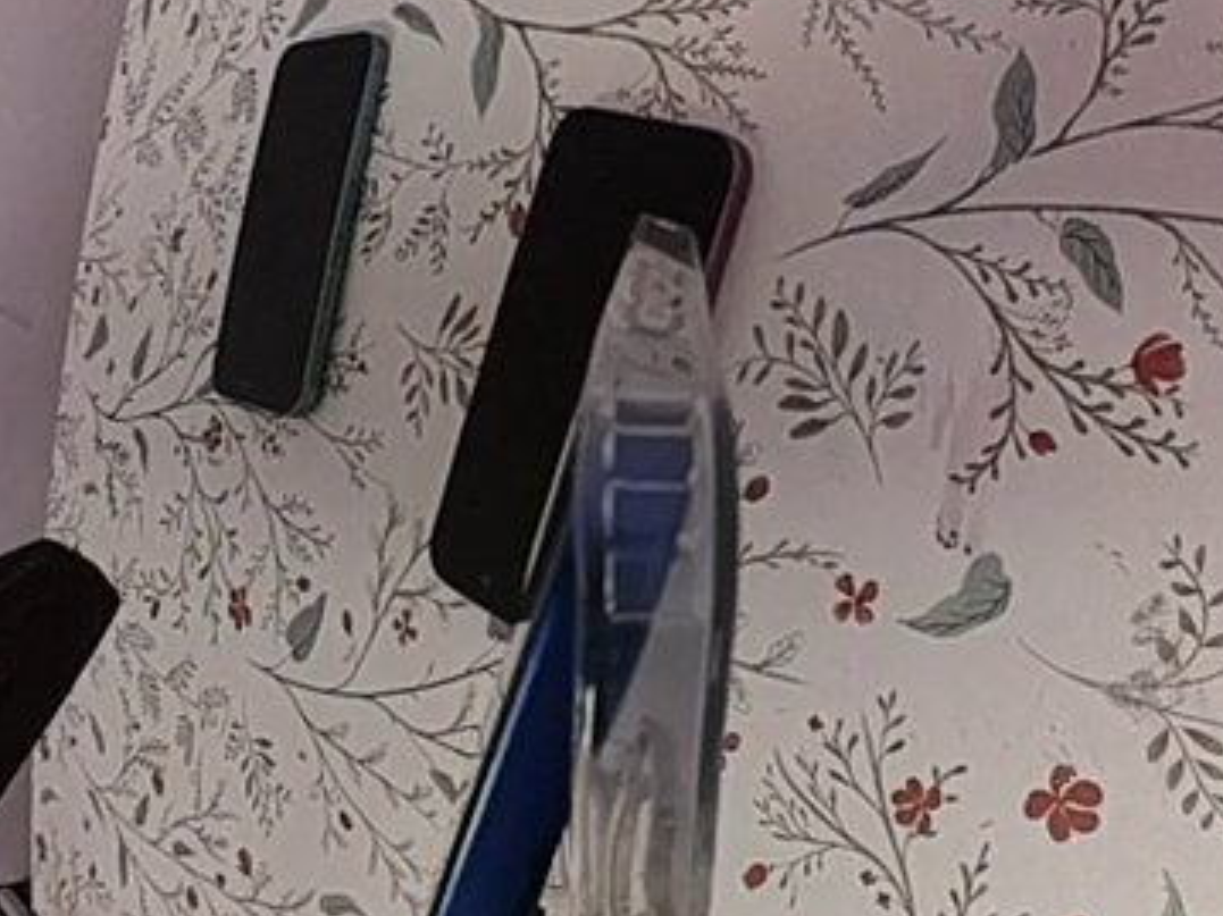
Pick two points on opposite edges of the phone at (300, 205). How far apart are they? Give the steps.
Actual span ~ 14.5 cm
Edge pixels: (261, 405), (335, 34)
Apparent span = sqrt((335 - 261)**2 + (405 - 34)**2) = 378 px
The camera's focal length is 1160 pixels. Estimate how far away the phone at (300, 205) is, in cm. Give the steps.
Depth = focal length * actual span / apparent span = 1160 * 14.5 / 378 = 44.5 cm
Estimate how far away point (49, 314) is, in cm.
65.9
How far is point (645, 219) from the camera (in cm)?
30.7
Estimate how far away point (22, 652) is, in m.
0.120
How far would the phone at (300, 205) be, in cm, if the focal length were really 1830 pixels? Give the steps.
Depth = focal length * actual span / apparent span = 1830 * 14.5 / 378 = 70.2 cm
